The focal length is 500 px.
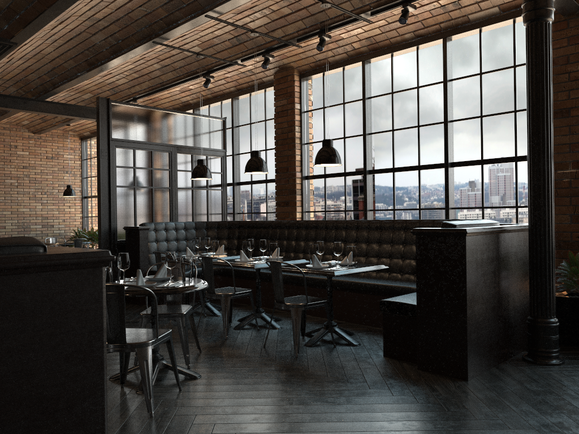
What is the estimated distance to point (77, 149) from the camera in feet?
44.9

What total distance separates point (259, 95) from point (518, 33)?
4349 mm

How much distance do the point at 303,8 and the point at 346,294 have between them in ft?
11.0

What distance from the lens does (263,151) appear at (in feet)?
28.3

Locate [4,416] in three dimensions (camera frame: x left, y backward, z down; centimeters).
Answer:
(89, -156, 62)

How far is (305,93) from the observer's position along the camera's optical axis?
26.0 ft

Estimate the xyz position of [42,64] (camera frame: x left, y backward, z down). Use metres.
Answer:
(3.83, -7.76, -2.37)

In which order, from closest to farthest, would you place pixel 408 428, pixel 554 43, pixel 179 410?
pixel 408 428
pixel 179 410
pixel 554 43

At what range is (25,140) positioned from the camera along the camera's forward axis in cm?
1276

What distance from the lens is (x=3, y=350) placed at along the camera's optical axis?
1.56m

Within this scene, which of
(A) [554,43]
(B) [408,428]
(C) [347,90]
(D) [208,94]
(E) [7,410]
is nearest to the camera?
(E) [7,410]

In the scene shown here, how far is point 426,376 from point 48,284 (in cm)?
311

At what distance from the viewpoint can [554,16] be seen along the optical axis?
5.15 m

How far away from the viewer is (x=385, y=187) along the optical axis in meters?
6.88

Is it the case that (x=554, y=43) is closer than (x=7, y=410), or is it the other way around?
(x=7, y=410)

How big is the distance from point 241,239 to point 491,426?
5.52m

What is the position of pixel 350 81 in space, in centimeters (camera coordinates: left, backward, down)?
(-88, -729, -197)

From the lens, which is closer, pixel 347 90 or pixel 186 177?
pixel 347 90

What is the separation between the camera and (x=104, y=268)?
1796 mm

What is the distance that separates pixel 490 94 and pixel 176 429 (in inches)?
194

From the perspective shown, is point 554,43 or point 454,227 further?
point 554,43

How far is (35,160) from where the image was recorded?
509 inches

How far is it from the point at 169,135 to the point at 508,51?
522 centimetres
